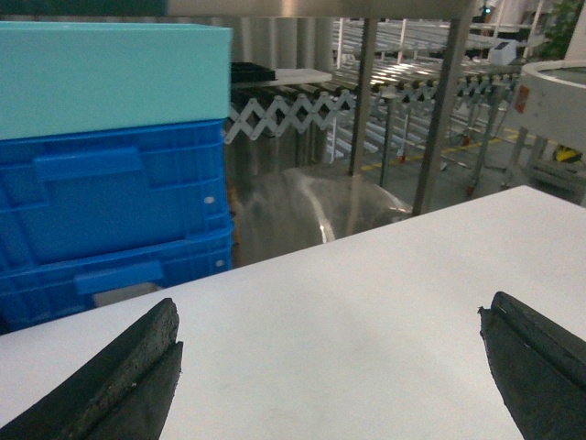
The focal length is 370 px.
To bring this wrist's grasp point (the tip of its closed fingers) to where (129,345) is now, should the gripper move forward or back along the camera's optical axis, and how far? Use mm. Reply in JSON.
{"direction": "back", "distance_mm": 20}

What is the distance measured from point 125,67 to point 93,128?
76mm

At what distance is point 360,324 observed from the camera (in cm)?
45.7

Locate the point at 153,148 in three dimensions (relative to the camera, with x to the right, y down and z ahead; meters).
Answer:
(-0.177, -0.097, 0.444)

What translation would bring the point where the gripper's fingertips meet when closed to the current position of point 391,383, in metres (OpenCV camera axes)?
(0.085, 0.138, 0.282)

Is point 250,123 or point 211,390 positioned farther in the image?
point 250,123

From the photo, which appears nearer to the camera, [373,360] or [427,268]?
[373,360]

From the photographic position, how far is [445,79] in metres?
0.938

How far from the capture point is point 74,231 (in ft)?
1.486

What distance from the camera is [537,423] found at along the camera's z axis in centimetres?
8.2

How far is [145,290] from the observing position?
1.715 ft

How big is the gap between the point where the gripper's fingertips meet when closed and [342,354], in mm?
342

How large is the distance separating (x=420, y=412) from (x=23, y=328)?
497mm

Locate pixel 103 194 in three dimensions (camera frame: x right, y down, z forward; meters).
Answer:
(-0.239, -0.041, 0.446)

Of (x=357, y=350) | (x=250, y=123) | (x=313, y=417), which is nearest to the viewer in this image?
(x=313, y=417)

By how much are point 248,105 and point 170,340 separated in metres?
1.195

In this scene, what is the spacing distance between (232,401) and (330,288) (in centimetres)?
20.5

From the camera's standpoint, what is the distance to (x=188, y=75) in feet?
1.369

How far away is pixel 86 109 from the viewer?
0.393 metres

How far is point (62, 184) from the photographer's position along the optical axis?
42.1 cm

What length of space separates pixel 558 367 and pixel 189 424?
1.118 feet

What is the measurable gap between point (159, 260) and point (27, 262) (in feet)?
0.496

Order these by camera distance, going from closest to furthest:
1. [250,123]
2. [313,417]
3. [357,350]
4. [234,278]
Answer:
[313,417], [357,350], [234,278], [250,123]

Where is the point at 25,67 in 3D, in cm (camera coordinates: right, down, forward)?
(-26.6, -15.6, 35.5)

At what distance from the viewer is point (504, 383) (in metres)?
0.093

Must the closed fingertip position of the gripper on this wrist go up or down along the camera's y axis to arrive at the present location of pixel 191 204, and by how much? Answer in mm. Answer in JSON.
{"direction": "up", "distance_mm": 55}
